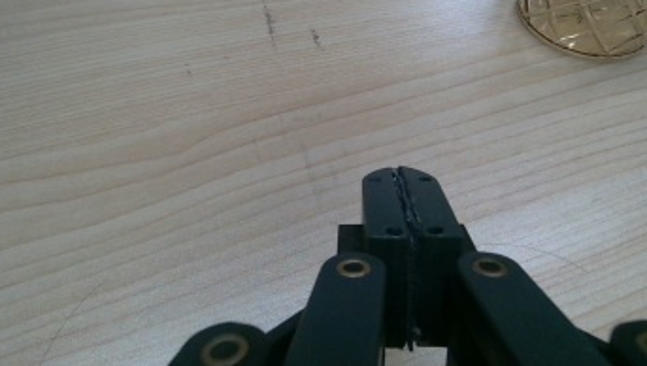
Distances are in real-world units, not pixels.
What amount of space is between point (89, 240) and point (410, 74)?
0.15 metres

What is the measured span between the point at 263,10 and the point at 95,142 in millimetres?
105

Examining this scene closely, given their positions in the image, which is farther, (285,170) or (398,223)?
(285,170)

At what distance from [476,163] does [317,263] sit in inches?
3.03

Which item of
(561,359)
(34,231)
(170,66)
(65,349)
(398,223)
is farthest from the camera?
(170,66)

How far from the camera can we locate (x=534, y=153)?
0.545ft

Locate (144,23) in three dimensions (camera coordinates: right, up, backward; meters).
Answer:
(-0.092, 0.082, -0.217)

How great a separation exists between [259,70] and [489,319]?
16.5 cm

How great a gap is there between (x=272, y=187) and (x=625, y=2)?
0.17 metres

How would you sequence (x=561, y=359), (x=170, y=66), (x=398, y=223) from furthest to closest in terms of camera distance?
1. (x=170, y=66)
2. (x=398, y=223)
3. (x=561, y=359)

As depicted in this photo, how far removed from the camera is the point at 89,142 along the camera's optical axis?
18.1cm

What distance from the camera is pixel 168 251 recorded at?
0.15m

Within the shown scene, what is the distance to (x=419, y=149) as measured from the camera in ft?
0.56

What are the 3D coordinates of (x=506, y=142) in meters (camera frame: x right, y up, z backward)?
(0.078, 0.017, -0.169)

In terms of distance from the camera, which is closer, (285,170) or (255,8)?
(285,170)

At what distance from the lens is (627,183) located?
15.6cm

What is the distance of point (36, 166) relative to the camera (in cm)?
17.6

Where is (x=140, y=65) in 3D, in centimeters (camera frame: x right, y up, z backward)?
(-8.7, 5.7, -20.2)

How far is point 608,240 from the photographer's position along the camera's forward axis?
0.478ft

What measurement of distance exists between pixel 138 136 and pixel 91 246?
0.163ft

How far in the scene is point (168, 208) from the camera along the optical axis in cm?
16.3

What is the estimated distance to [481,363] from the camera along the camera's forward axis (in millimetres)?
64

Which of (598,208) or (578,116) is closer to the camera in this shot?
(598,208)
